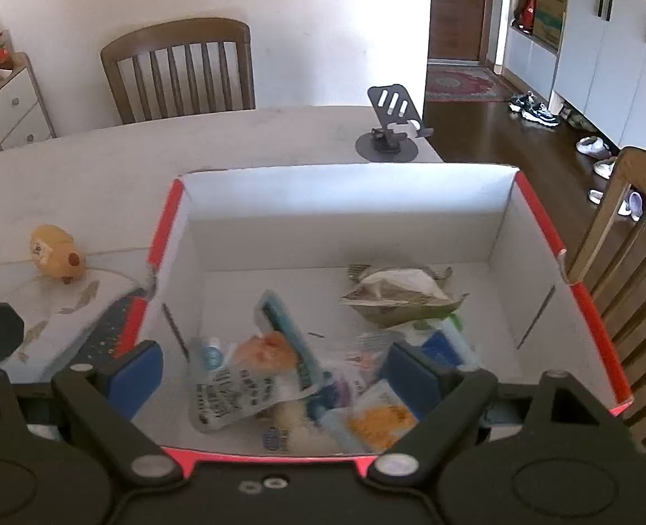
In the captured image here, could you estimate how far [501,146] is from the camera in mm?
1998

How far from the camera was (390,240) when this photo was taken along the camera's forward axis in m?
0.360

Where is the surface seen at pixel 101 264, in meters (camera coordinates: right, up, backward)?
(-0.229, -0.004, -0.388)

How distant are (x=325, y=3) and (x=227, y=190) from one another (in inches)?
40.00

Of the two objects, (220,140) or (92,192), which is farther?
(220,140)

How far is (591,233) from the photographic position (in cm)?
67.0

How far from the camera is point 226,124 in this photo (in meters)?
0.581

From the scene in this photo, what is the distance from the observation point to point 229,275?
0.373 metres

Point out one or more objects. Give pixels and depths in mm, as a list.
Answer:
- black phone stand (388,136): 466 mm
- blue packet (444,349): 234 mm
- crumpled silver bag (402,295): 301 mm
- yellow plush toy (58,253): 343 mm

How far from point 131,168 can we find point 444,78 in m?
2.622

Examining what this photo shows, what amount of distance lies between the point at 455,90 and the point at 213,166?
7.941 feet

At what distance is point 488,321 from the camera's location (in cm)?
33.6

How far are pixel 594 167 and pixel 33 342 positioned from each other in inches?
92.97

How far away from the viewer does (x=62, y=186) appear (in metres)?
0.488

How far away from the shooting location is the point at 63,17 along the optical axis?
2.974ft

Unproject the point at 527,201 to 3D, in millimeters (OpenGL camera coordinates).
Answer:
(160, 46, -292)

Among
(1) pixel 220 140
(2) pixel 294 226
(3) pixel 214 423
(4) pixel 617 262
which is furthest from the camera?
(4) pixel 617 262

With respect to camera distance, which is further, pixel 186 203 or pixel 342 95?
pixel 342 95
